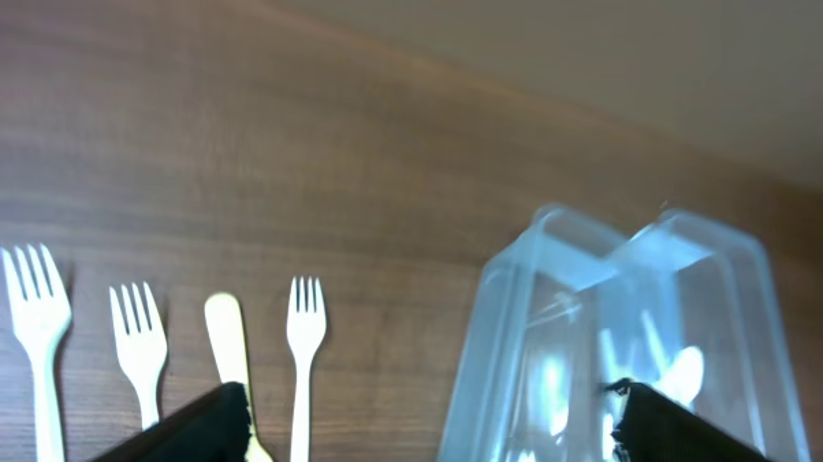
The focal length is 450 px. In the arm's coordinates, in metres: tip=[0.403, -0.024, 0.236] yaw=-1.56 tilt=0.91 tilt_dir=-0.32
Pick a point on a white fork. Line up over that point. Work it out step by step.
White fork: at (37, 301)
Going straight down, the gripper lands at: (299, 420)
Gap right in the picture ≈ -0.167 m
Gap up in the picture ≈ 0.067 m
Picture right, in the arm's axes = (cos(yaw), sin(yaw)) = (cos(-1.56), sin(-1.56)) = (0.011, -1.000)
Picture up, in the arm's axes = (-sin(yaw), cos(yaw)) = (1.000, 0.011)
Move = gap right × picture right + gap up × picture up = -0.167 × (0.011, -1.000) + 0.067 × (1.000, 0.011) = (0.065, 0.168) m
Goal = tip + move = (0.403, -0.024) + (0.065, 0.168) = (0.468, 0.144) m
Distance to move = √(0.065² + 0.168²) = 0.180 m
Already lined up (within 0.02 m)? 0.180 ≥ 0.02, so no
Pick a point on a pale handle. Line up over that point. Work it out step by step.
Pale handle: at (49, 439)
Going straight down, the gripper lands at: (299, 420)
Gap right in the picture ≈ -0.139 m
Gap up in the picture ≈ -0.011 m
Picture right, in the arm's axes = (cos(yaw), sin(yaw)) = (cos(-1.56), sin(-1.56)) = (0.011, -1.000)
Picture up, in the arm's axes = (-sin(yaw), cos(yaw)) = (1.000, 0.011)
Move = gap right × picture right + gap up × picture up = -0.139 × (0.011, -1.000) + (-0.011) × (1.000, 0.011) = (-0.013, 0.139) m
Goal = tip + move = (0.403, -0.024) + (-0.013, 0.139) = (0.390, 0.115) m
Distance to move = √((-0.013)² + 0.139²) = 0.140 m
Already lined up (within 0.02 m)? 0.140 ≥ 0.02, so no
